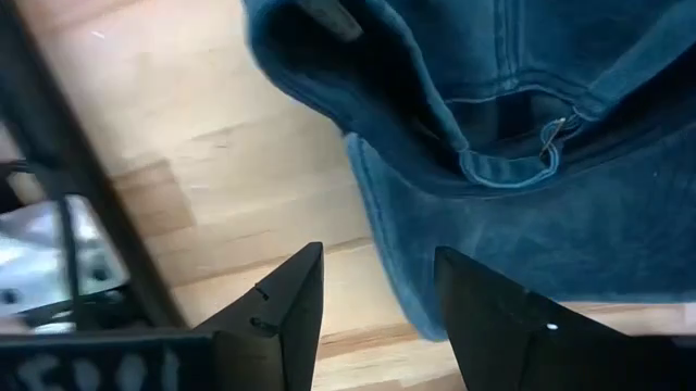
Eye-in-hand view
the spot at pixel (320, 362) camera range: 22 centimetres
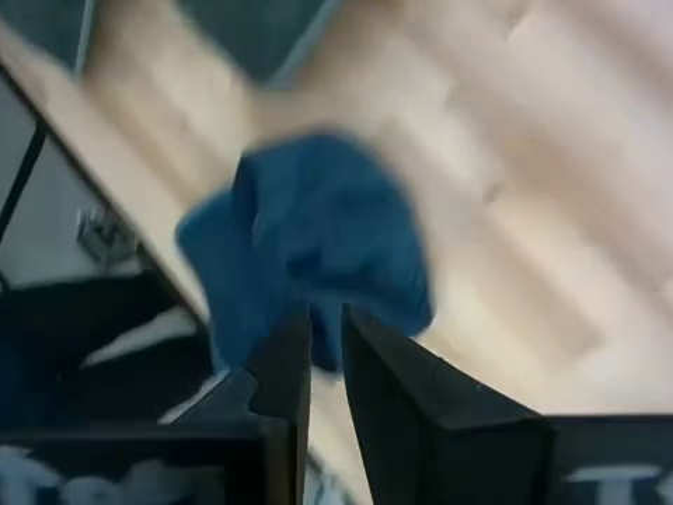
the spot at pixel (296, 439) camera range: 7 centimetres
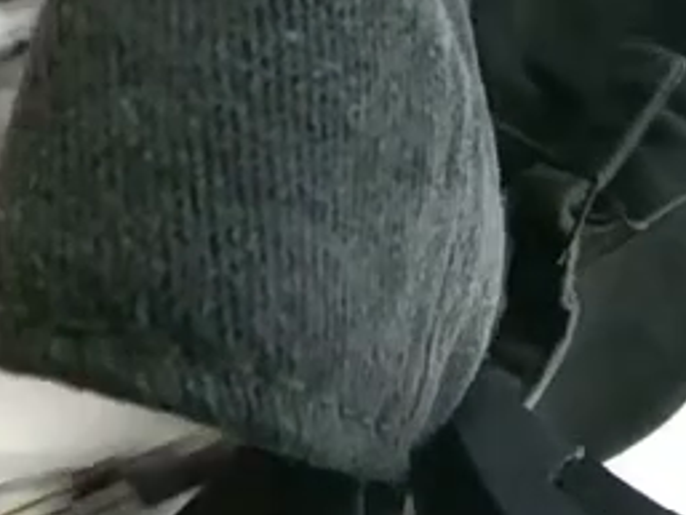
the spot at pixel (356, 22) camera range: 8 centimetres
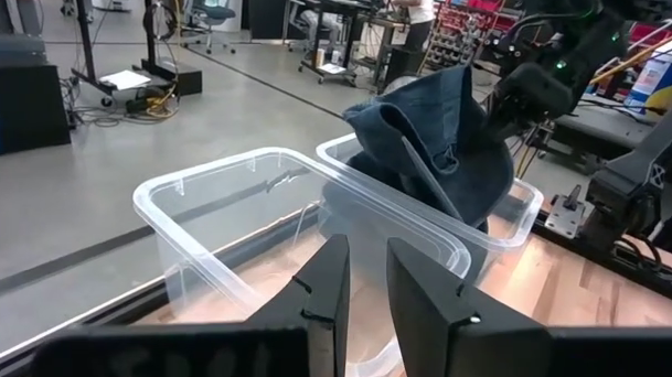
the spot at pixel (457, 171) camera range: 47 centimetres
